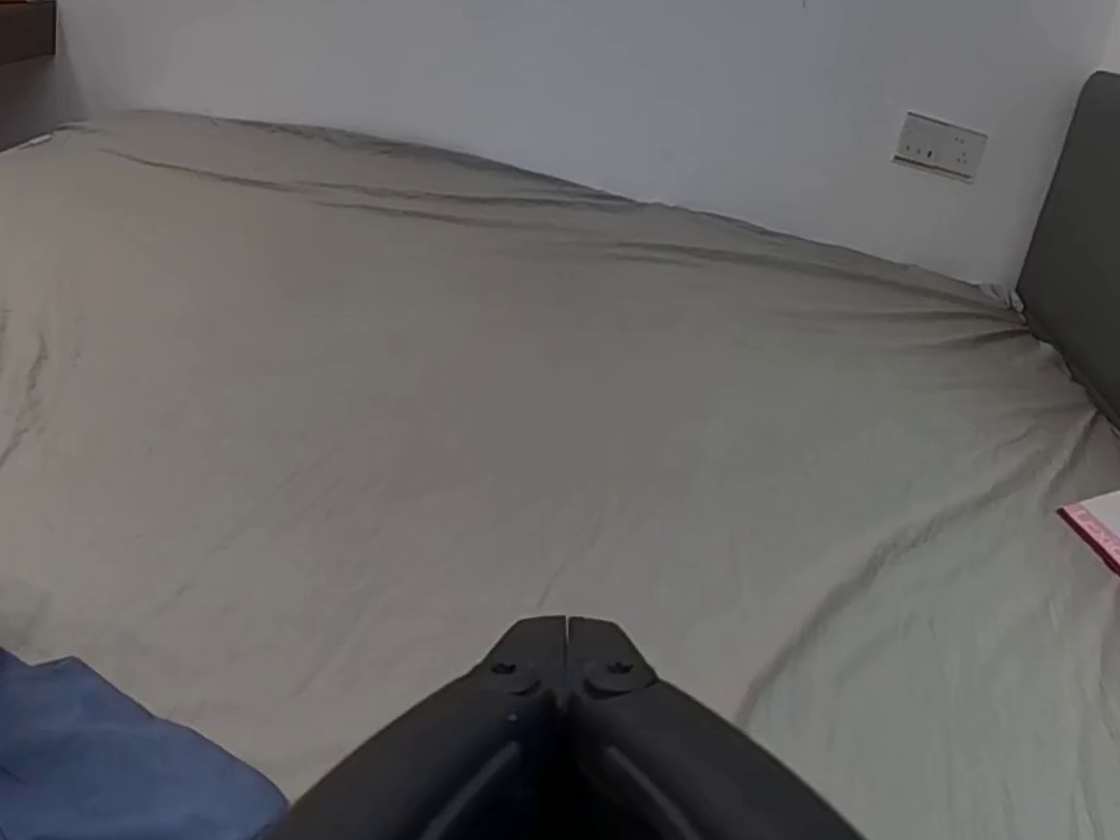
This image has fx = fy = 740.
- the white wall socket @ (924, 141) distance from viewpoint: 129.7 cm.
